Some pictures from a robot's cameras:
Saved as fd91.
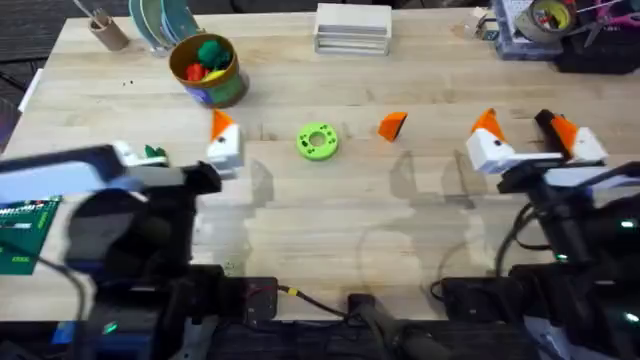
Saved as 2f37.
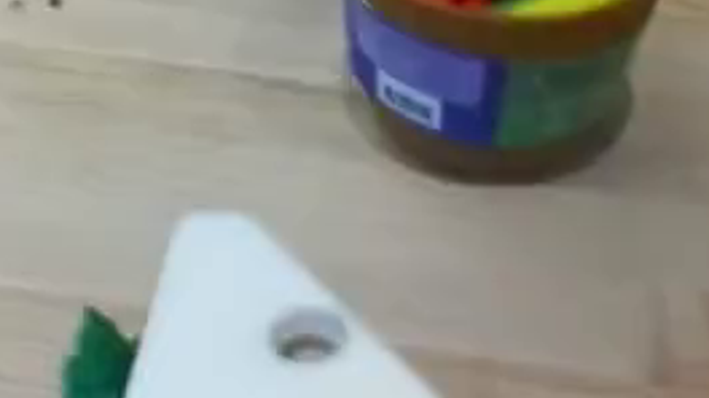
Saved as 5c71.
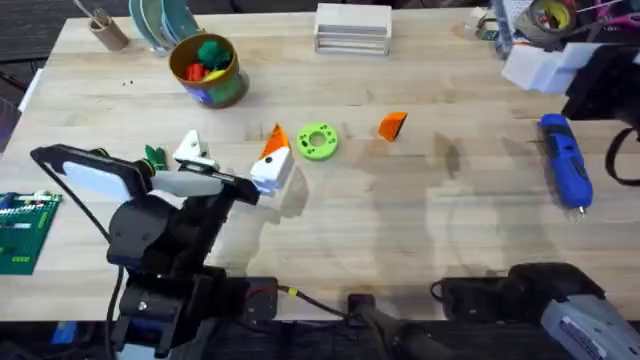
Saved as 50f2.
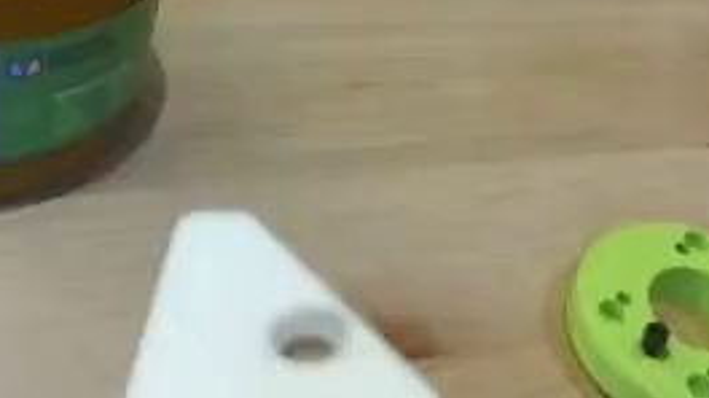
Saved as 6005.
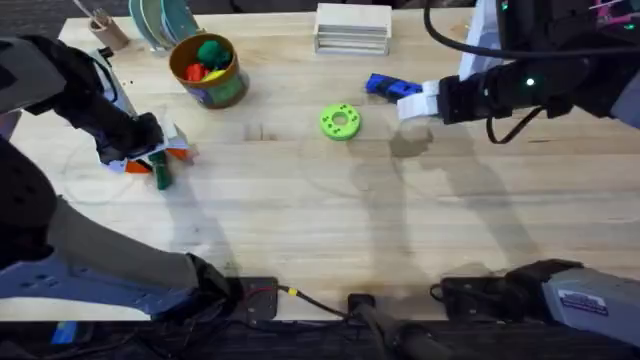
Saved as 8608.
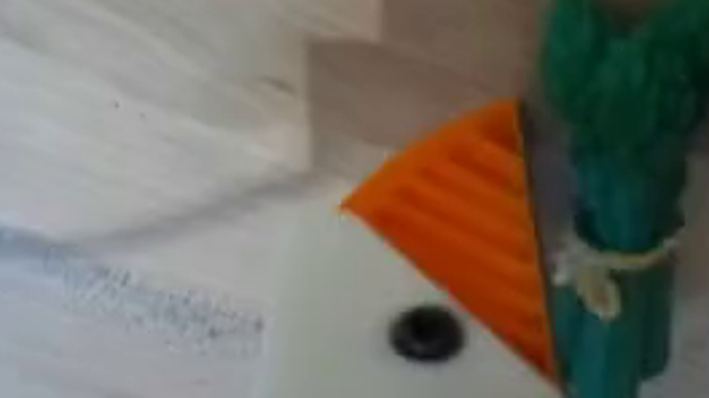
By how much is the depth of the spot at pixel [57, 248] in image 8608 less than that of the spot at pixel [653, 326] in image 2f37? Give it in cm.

15.4 cm

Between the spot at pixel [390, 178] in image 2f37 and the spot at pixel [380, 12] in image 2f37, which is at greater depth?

The spot at pixel [390, 178] in image 2f37

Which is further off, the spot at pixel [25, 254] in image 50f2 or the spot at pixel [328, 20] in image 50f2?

The spot at pixel [328, 20] in image 50f2

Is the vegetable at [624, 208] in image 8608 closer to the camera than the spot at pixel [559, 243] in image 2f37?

Yes

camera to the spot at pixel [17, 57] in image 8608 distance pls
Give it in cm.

19.7 cm

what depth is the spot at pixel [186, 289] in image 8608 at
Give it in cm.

23.2 cm

